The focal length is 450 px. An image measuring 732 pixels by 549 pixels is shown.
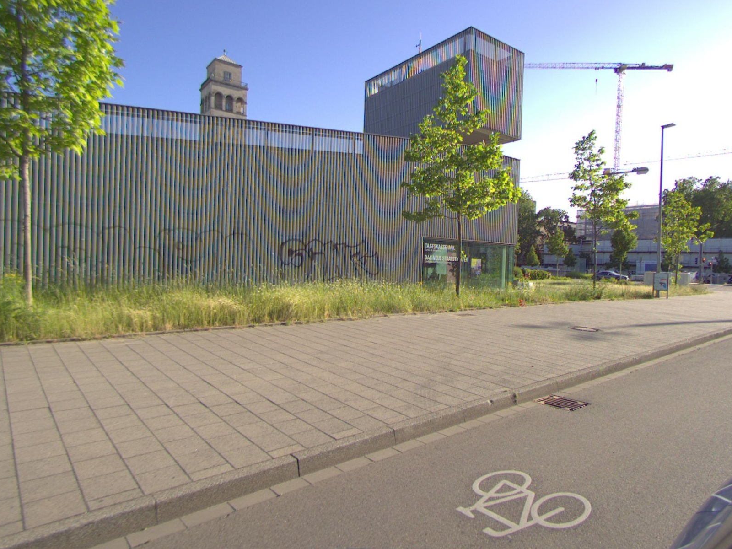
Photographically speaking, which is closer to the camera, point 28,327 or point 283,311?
point 28,327

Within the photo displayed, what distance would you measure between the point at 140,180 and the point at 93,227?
2026 millimetres

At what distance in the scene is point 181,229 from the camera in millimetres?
15537

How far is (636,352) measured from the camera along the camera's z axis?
8031mm

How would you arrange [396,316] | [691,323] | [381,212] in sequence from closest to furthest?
[396,316], [691,323], [381,212]

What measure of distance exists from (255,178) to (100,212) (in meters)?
5.36

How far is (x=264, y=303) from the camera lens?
9.75 m

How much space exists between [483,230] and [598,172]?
6.10 metres

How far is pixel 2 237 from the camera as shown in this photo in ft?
41.7

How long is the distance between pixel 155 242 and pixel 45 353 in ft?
31.8

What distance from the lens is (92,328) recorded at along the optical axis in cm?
733

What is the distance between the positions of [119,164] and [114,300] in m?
7.05

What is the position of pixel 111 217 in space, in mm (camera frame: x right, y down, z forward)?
(-8059, -1741, 14282)

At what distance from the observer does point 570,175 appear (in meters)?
23.4

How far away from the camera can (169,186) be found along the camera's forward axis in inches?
601

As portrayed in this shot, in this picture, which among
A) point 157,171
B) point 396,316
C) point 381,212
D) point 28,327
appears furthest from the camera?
point 381,212

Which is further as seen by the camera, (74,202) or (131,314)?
(74,202)

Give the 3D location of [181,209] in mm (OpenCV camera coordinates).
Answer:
(-6327, -2158, 15504)

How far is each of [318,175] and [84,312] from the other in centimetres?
1223

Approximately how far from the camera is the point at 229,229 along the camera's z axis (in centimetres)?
1661

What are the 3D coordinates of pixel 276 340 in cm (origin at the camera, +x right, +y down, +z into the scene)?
(-150, 106, 753)

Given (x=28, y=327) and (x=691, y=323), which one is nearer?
(x=28, y=327)

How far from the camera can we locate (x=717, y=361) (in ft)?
26.0
